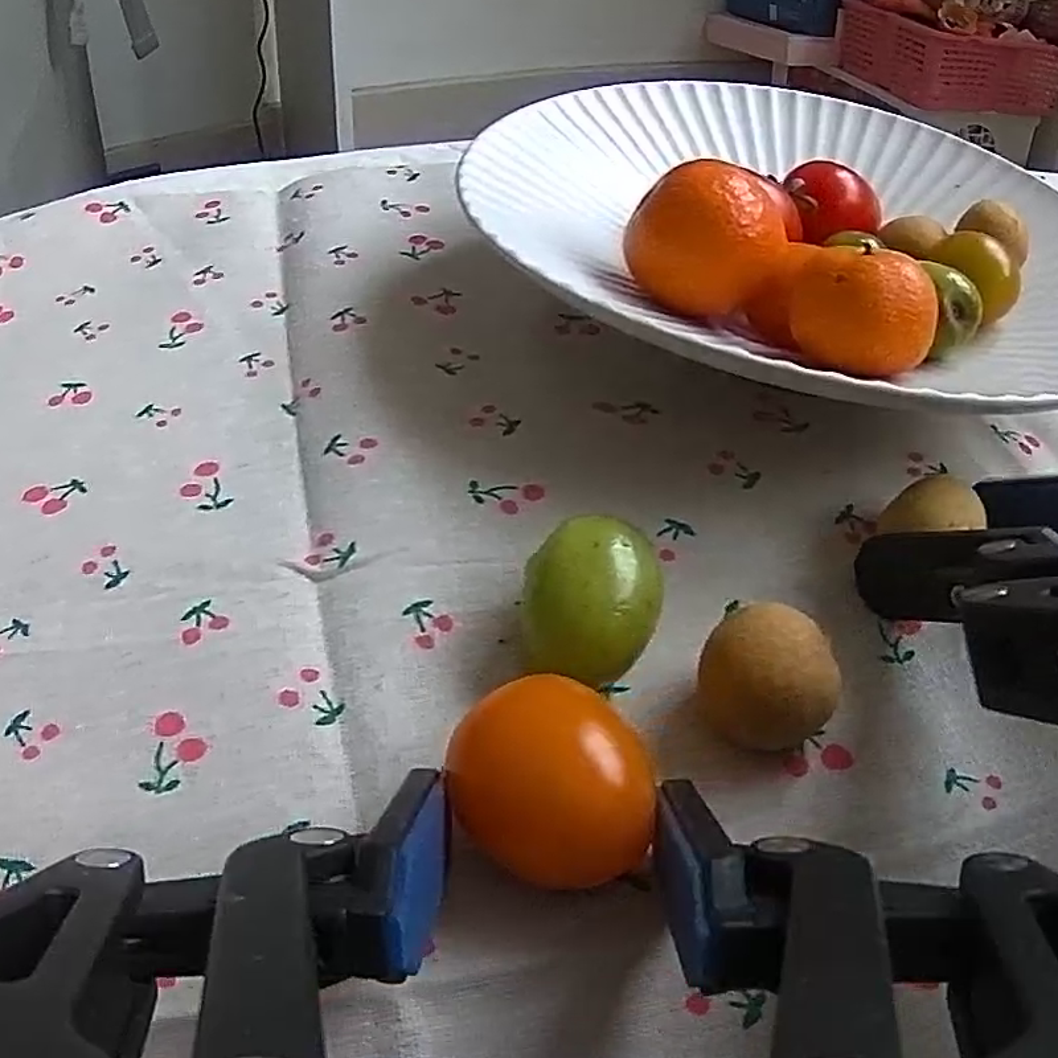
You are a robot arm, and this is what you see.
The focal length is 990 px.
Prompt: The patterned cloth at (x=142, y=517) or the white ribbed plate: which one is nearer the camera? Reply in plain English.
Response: The closer one is the patterned cloth.

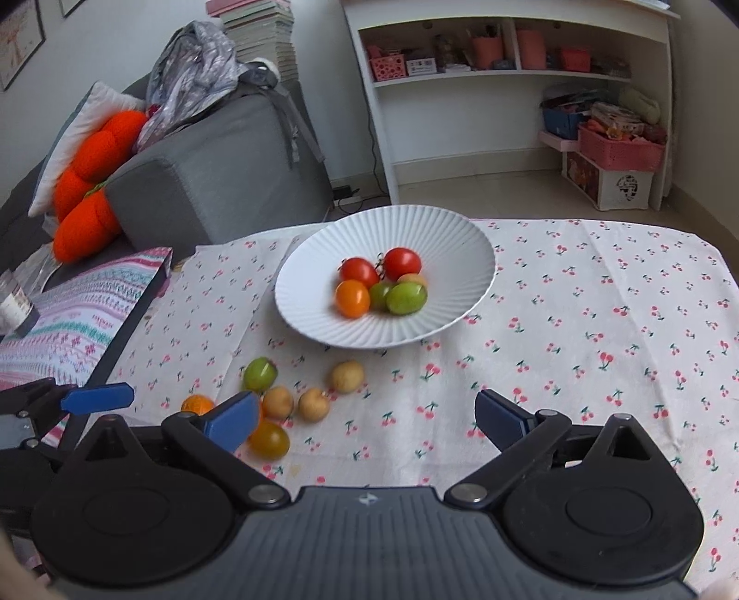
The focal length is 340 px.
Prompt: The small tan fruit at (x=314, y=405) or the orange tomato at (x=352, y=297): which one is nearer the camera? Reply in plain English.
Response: The closer one is the small tan fruit.

